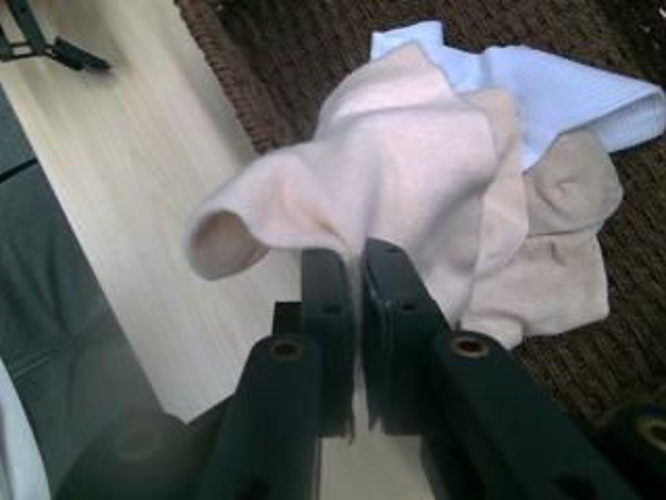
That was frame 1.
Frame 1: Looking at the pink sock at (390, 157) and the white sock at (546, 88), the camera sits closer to the pink sock.
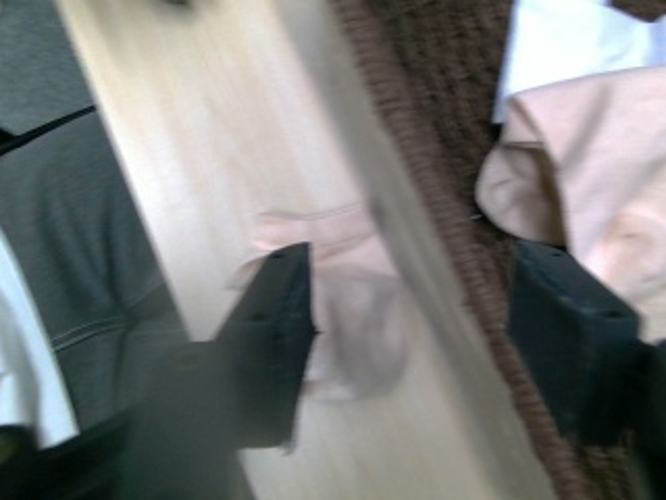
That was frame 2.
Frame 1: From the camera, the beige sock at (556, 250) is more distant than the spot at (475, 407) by 224 mm.
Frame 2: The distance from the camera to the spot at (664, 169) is 210 mm.
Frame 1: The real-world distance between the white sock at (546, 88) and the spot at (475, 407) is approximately 288 mm.
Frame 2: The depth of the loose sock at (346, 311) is 276 mm.
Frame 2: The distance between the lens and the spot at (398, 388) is 268 mm.
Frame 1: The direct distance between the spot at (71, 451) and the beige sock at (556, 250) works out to 448 mm.
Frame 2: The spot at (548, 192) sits 237 mm from the camera.
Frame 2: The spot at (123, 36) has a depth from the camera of 312 mm.
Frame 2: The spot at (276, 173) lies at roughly 288 mm from the camera.
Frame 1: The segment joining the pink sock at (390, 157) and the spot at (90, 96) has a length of 310 mm.
